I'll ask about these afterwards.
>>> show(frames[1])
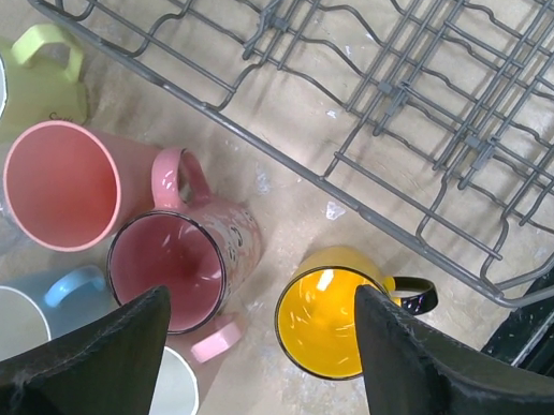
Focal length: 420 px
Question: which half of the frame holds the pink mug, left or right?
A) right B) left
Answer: B

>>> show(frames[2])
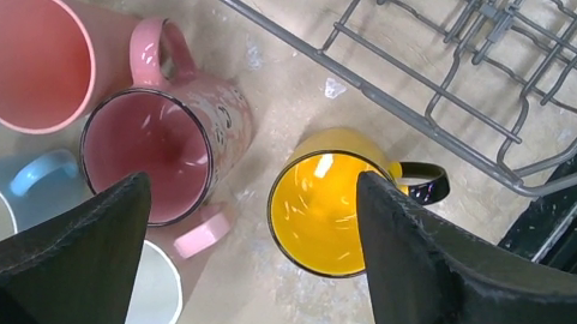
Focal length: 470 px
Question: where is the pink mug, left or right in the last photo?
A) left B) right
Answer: A

